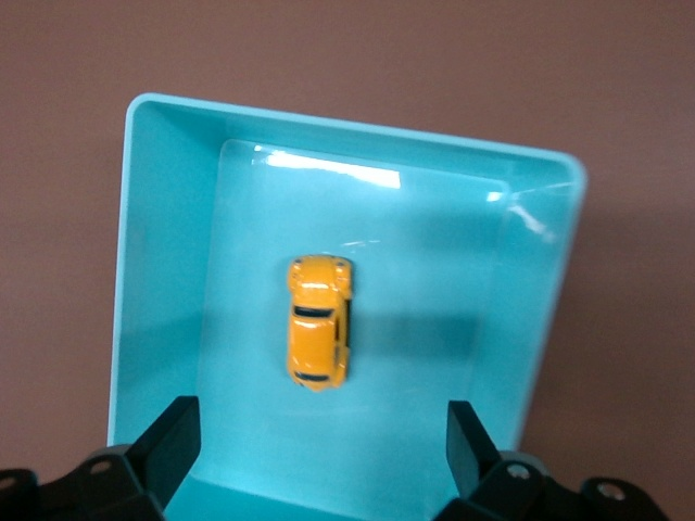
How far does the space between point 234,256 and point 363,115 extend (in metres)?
0.149

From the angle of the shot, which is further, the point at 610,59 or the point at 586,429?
the point at 586,429

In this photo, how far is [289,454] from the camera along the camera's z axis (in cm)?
36.1

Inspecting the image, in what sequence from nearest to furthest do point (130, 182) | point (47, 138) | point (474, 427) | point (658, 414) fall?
point (474, 427) < point (130, 182) < point (658, 414) < point (47, 138)

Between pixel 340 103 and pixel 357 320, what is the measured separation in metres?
0.166

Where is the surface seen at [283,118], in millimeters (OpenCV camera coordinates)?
(-35, -76, 219)

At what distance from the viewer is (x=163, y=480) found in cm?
12.3

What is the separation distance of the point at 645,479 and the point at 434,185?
11.14 inches

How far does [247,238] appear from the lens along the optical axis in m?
0.334

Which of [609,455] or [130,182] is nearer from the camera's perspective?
[130,182]

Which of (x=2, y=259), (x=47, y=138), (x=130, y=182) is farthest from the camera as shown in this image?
(x=2, y=259)

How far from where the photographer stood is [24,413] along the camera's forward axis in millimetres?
387

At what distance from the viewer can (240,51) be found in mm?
313

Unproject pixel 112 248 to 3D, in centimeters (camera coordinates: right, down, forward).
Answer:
(-20.0, -1.4, 35.0)

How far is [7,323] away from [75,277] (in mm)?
85

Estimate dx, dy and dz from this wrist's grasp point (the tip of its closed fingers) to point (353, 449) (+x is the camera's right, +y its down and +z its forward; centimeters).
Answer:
(1.2, 9.3, 18.9)

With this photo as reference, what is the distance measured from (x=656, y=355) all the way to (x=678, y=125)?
0.165 metres

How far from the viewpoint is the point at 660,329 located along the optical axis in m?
0.308

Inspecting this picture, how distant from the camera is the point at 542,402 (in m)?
0.327

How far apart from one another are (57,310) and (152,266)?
0.168 m

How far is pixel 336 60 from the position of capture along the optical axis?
306 millimetres

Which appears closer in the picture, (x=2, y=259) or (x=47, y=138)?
(x=47, y=138)

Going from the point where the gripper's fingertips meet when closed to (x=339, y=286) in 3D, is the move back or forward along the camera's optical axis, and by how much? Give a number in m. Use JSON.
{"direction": "forward", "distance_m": 0.144}

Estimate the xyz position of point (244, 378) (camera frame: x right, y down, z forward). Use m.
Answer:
(-0.089, 0.095, 0.354)

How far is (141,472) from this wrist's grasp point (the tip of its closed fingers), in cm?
6.9

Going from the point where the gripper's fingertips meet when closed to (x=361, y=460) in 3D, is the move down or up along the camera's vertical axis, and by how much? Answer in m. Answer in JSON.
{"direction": "down", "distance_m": 0.103}

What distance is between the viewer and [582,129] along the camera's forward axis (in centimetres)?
29.3
